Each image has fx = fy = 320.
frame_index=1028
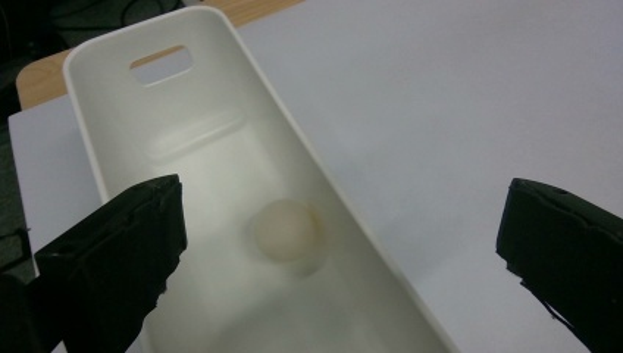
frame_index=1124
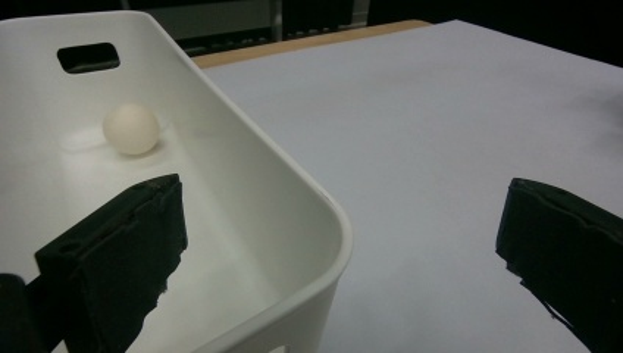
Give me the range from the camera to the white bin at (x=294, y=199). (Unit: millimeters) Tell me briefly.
Approximately 118 mm.
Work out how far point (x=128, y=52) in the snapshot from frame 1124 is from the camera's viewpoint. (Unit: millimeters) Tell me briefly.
About 262 mm.
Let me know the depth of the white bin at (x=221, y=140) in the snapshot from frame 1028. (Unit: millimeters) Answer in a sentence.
It's about 269 mm away.
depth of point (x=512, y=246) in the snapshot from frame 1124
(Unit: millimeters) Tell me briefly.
Somewhere near 79 mm.
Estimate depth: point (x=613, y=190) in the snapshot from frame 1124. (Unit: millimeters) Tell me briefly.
Depth: 265 mm.
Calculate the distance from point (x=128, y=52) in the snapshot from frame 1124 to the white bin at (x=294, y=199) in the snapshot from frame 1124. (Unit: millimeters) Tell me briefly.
Somewhere around 233 mm.
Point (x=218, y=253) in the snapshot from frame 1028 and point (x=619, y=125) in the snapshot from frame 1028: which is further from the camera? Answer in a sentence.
Point (x=619, y=125) in the snapshot from frame 1028 is the more distant one.
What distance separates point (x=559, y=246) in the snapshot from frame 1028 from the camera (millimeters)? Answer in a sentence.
It's 68 mm away.
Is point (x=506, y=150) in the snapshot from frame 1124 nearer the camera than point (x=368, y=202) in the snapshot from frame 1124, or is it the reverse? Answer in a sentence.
Point (x=368, y=202) in the snapshot from frame 1124 is closer to the camera.
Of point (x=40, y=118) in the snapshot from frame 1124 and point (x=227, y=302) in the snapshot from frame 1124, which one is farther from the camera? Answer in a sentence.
That's point (x=40, y=118) in the snapshot from frame 1124.
